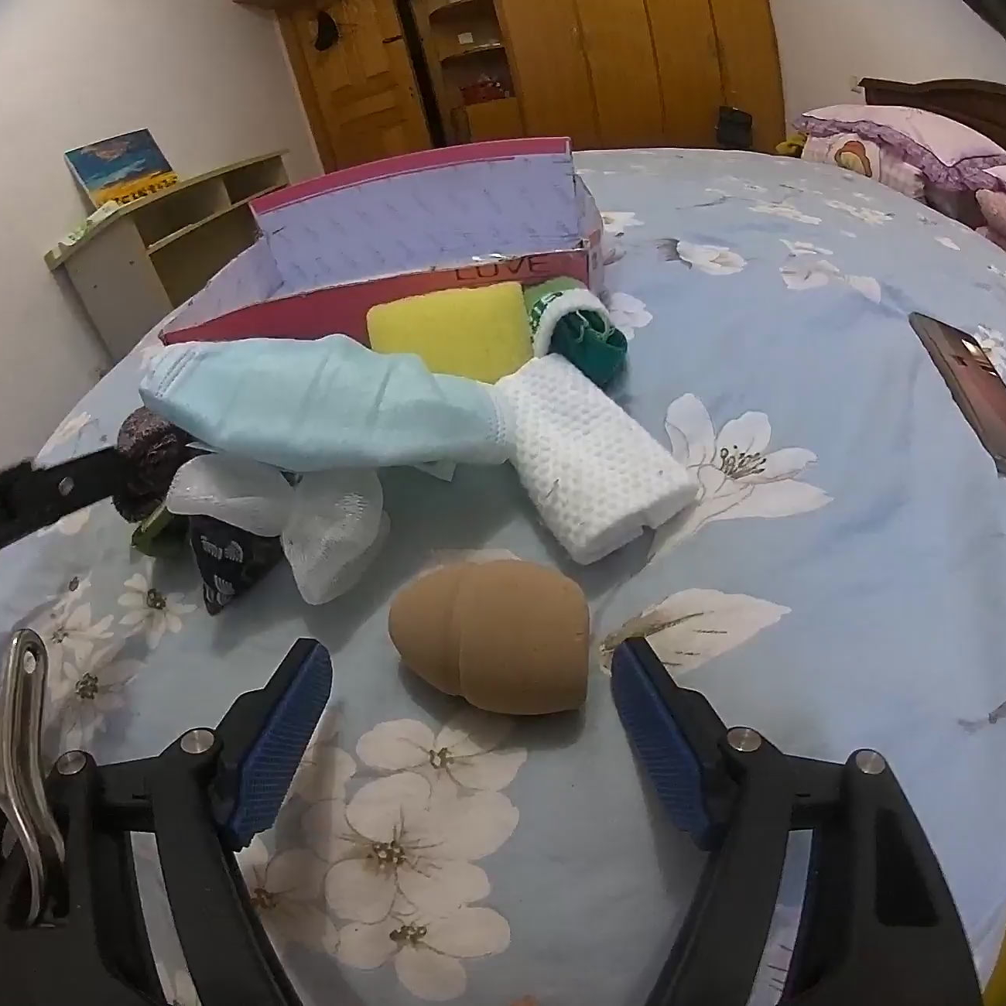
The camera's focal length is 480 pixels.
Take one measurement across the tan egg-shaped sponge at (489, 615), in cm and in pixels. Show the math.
Actual span: about 3.8 cm
Edge pixels: (489, 558), (489, 711)
Span in pixels = 711 - 558 = 153 px
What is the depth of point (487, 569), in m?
0.117
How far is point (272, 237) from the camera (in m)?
0.337
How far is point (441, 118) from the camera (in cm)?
231.1
